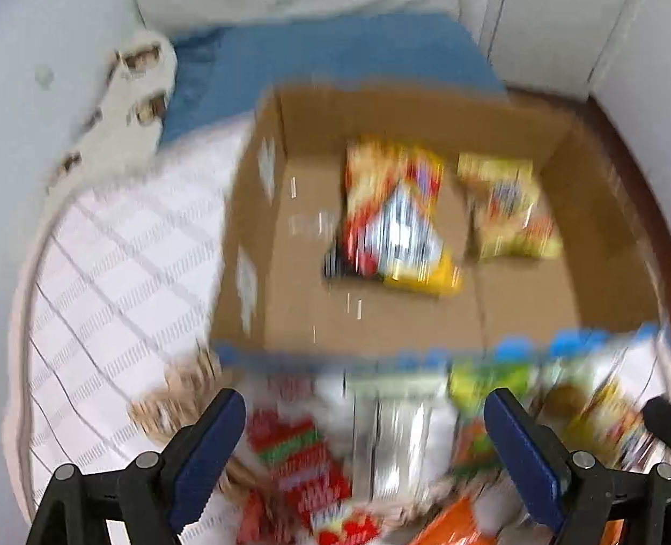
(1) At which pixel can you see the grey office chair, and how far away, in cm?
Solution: No grey office chair in this image
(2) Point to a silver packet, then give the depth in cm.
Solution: (393, 444), 22.8 cm
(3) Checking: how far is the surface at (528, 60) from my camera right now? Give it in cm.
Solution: 137.1
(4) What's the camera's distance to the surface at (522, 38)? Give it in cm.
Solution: 123.8
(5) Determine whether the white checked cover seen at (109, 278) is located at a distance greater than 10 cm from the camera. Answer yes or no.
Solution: Yes
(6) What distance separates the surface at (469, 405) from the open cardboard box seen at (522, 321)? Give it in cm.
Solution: 9.5
